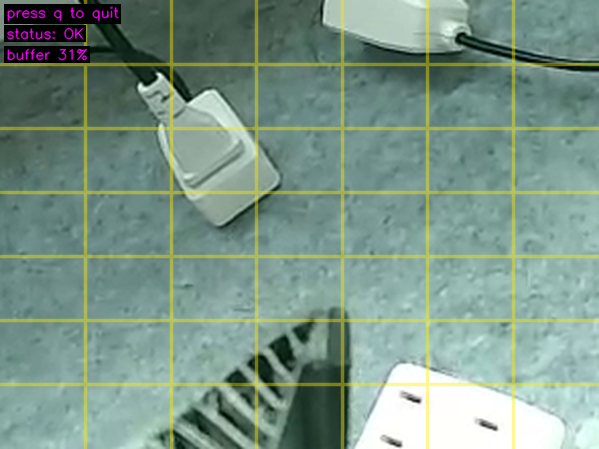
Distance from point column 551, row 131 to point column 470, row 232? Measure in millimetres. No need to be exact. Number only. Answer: 42
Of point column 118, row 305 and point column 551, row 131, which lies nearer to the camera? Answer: point column 551, row 131
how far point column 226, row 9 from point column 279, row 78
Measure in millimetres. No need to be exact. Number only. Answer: 62
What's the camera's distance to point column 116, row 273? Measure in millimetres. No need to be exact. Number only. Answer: 345
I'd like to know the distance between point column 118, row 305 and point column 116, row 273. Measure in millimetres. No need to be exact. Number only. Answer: 15
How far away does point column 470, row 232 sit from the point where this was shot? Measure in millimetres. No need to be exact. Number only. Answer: 275
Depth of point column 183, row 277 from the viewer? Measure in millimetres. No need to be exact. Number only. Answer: 327
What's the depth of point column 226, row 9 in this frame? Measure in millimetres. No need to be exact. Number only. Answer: 404
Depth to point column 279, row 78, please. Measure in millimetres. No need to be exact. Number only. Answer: 361
